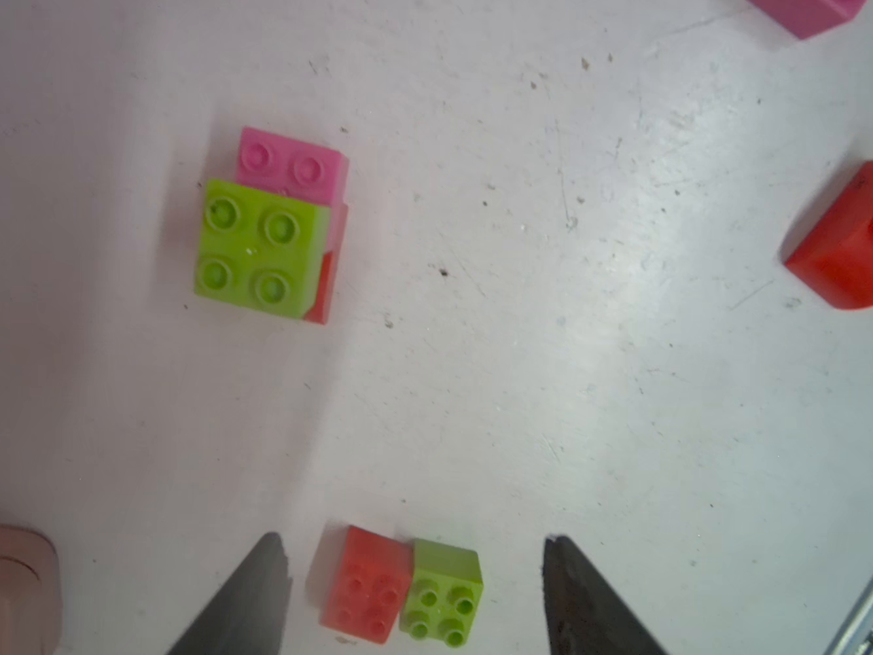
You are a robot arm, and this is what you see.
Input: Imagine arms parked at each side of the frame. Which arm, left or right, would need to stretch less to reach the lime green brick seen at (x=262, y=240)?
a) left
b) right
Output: a
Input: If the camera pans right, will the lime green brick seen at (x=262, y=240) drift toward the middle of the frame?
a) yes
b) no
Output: b
